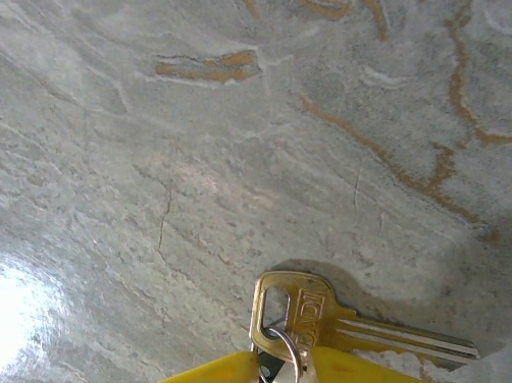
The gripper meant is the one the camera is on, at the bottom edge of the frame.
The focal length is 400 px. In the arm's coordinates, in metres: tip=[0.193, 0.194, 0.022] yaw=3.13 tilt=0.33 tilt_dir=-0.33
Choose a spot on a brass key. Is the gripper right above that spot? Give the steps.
Brass key: pixel (359, 325)
Spot straight below the gripper: (292, 349)
Gap right in the image ≈ 0.016 m
Gap up in the image ≈ 0.008 m
Image right, in the arm's axes = (cos(yaw), sin(yaw)) = (cos(3.13), sin(3.13)) = (-1.000, 0.012)
Image up, in the arm's axes = (-sin(yaw), cos(yaw)) = (-0.012, -1.000)
Move = gap right · image right + gap up · image up = 0.016 · (-1.000, 0.012) + 0.008 · (-0.012, -1.000) = (-0.016, -0.008) m
New position = tip + move = (0.193, 0.194) + (-0.016, -0.008) = (0.177, 0.186) m
Length of the move = √((-0.016)² + (-0.008)²) = 0.018 m
Lined up (within 0.02 m)? 0.018 < 0.02, so yes
